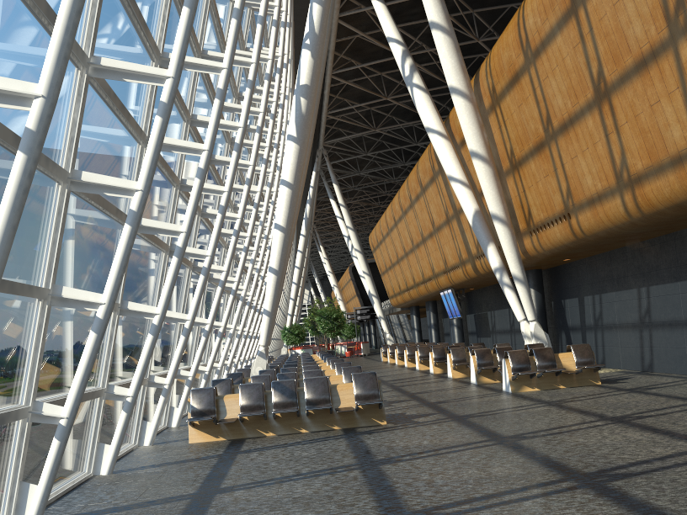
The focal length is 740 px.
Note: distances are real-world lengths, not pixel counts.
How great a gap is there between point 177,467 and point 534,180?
1179cm

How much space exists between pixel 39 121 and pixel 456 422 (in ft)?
28.6

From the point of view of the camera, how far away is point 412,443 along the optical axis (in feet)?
32.0

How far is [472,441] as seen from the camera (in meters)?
9.47

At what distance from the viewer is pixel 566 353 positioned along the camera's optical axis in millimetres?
15872

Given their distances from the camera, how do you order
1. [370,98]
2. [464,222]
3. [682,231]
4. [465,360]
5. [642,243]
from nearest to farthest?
[682,231] → [642,243] → [465,360] → [464,222] → [370,98]

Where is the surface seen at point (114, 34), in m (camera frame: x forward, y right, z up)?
(8.09, -2.46, 2.38)

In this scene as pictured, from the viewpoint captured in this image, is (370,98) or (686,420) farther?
(370,98)

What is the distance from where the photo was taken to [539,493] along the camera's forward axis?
629cm

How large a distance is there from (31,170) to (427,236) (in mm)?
27628

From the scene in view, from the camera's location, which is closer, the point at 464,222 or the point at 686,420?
the point at 686,420

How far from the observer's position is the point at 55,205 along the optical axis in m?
6.96

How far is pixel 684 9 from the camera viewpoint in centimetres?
1073

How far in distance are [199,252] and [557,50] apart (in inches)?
311

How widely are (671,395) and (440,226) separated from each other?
16.5m

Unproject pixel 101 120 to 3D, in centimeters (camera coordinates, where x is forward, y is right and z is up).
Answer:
(804, -261, 147)

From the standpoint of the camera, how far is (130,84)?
897 centimetres

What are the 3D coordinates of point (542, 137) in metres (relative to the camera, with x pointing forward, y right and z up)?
(16.75, 4.35, 2.60)

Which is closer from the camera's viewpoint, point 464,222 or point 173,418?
point 173,418

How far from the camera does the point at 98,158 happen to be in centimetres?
810

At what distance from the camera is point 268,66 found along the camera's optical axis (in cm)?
1560

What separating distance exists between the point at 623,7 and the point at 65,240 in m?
9.37

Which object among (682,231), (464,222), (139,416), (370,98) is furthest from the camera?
(370,98)
